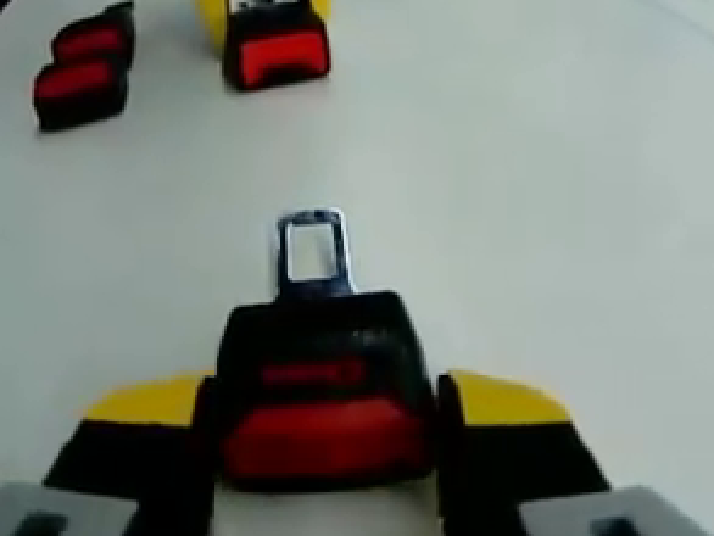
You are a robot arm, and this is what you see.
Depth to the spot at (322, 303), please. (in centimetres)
Roughly 13.1 cm.
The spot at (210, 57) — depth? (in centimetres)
Roughly 28.7 cm.
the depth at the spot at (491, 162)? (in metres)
Roughly 0.205 m.
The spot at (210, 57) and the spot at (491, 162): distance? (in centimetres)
Roughly 18.7 cm.
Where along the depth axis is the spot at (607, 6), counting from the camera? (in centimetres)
Roughly 32.1 cm.
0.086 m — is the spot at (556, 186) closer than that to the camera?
No.
